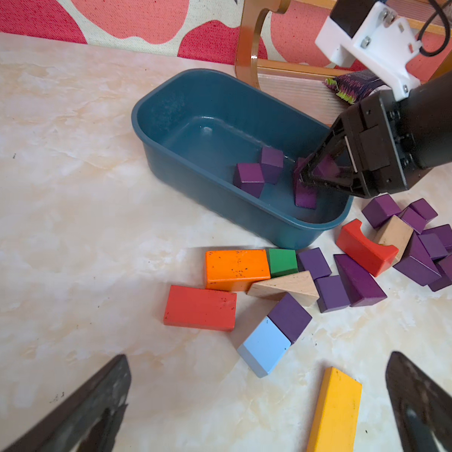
Question: The light-blue block at 264,348 — depth, in inches?
Answer: 7.9

